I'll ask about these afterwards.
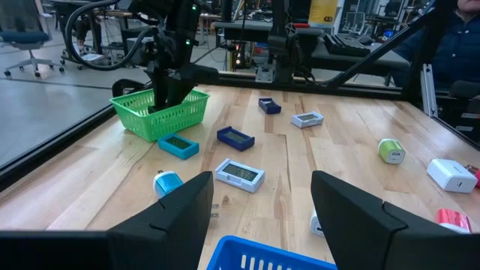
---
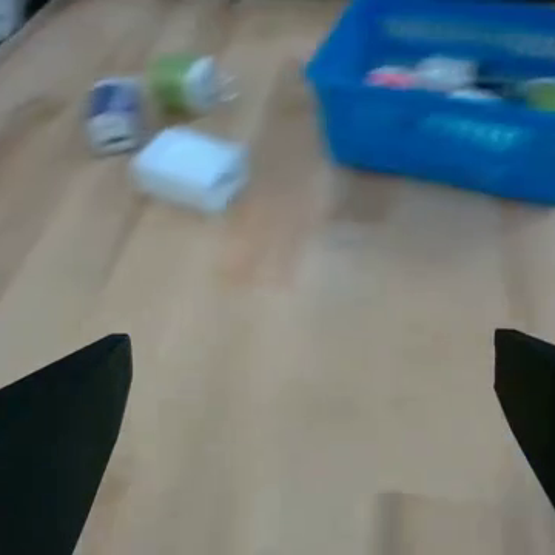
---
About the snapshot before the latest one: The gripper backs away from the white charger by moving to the left.
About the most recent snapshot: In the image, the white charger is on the left.
